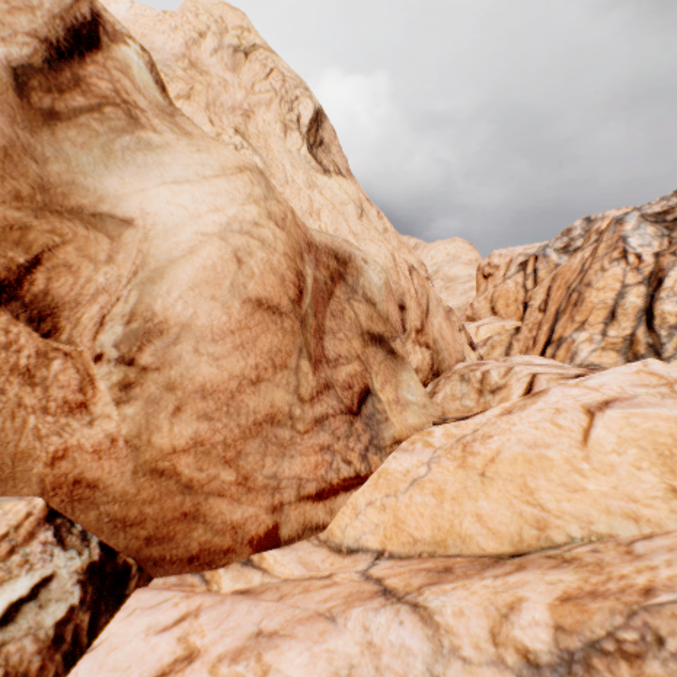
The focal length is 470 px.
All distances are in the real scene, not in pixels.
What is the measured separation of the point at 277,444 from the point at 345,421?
1.43m

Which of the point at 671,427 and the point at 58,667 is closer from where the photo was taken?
the point at 58,667

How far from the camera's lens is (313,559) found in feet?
27.1

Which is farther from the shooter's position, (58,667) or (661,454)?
(661,454)

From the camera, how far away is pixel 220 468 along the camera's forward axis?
762cm

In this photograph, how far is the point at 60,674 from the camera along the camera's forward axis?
18.7ft

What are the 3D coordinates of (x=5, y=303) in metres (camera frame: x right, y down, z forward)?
(-4.37, -0.45, 6.46)

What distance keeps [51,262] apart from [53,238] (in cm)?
43

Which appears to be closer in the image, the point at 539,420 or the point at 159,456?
the point at 159,456

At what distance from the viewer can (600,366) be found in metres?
19.2

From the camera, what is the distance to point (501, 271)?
44.3 metres

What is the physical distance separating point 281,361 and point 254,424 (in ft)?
3.71

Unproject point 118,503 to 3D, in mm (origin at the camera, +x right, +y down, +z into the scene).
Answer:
(-3243, 2453, 7120)

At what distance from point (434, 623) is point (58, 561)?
494 cm

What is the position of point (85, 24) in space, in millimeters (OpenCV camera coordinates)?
(-4289, -5363, 8360)

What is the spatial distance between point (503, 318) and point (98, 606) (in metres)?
38.5

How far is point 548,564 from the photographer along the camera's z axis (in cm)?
562

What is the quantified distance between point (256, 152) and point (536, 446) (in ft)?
39.4

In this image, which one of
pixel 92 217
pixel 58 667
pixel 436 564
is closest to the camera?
pixel 58 667

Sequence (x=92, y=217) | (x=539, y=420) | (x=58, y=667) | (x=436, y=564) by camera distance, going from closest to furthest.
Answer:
(x=58, y=667)
(x=436, y=564)
(x=92, y=217)
(x=539, y=420)

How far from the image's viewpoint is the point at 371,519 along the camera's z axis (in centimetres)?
853

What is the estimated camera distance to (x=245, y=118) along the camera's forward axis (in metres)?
15.6

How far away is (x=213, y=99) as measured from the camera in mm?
15528
